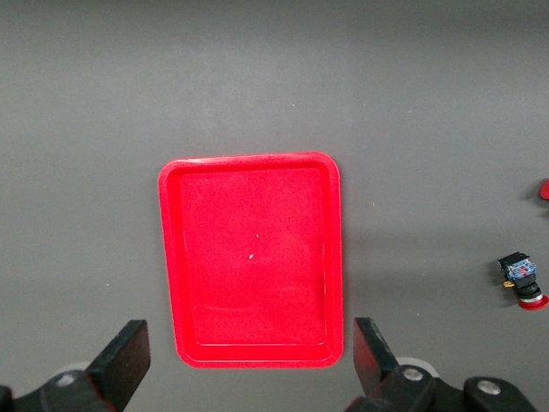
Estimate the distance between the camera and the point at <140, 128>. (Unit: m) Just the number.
0.537
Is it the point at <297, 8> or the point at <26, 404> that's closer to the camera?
point at <26, 404>
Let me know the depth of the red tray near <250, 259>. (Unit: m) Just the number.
0.553
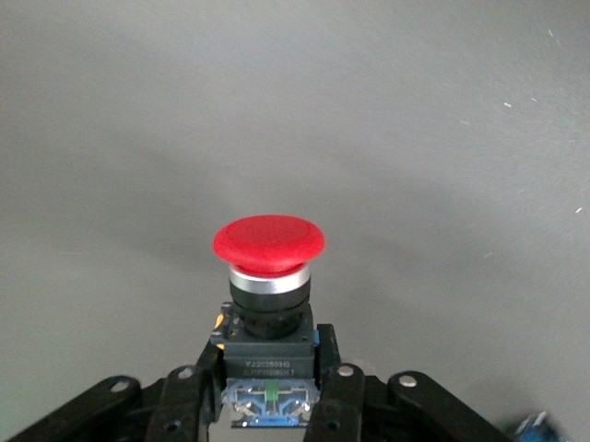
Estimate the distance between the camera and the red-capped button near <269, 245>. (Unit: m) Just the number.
0.119
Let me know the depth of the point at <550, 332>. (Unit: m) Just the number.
0.255
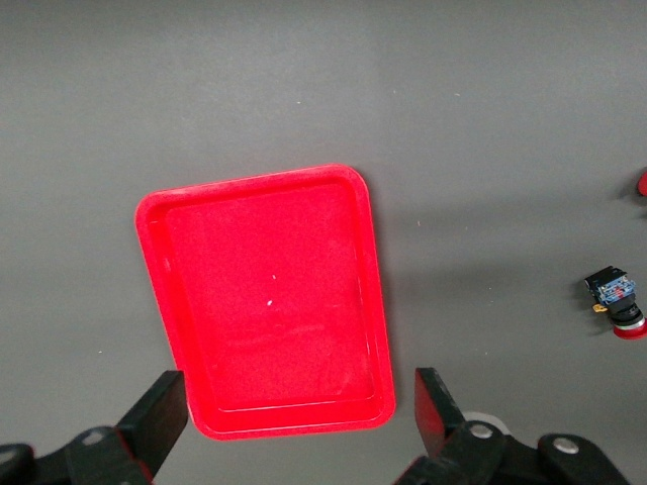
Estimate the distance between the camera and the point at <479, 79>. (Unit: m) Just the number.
0.405
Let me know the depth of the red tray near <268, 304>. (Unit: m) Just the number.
0.487
